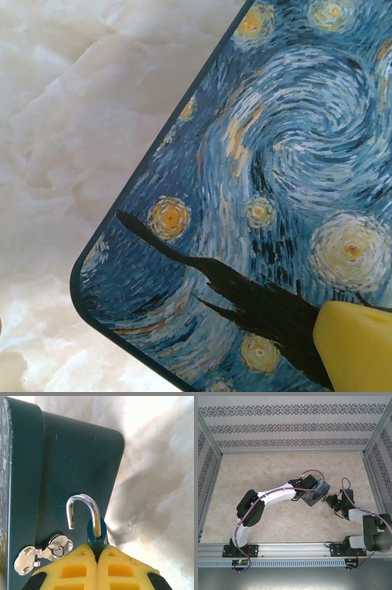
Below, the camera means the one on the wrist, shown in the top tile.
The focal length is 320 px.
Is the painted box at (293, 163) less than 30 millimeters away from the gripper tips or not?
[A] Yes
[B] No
[B] No
